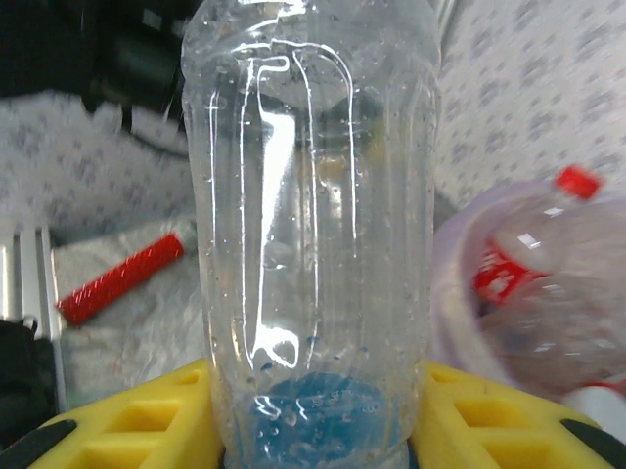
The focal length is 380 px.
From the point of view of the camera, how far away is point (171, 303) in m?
0.559

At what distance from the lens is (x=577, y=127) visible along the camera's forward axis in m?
0.571

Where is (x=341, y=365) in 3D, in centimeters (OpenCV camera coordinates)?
(0.5, 2.2, 6.3)

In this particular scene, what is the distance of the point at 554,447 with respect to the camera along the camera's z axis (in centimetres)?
5.6

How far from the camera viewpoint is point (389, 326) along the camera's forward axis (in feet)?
0.223

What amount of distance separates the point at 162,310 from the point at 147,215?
0.233m

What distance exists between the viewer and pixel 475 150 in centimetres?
73.8

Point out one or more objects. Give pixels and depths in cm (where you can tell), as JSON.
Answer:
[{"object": "red strip", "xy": [122, 277], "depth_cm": 54.1}, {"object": "clear bottle", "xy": [311, 195]}]

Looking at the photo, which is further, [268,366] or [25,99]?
[25,99]

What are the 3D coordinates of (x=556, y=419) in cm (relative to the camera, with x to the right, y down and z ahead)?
(3.9, 3.0, 6.2)

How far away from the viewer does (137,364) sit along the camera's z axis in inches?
19.26

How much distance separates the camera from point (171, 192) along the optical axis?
27.49 inches

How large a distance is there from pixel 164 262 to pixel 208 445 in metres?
0.556

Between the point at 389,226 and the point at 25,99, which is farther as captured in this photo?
the point at 25,99

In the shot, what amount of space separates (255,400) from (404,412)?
1.04 inches

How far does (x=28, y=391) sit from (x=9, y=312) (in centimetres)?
22.0

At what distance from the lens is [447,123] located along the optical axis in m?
0.784

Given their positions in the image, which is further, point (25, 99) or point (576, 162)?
point (576, 162)
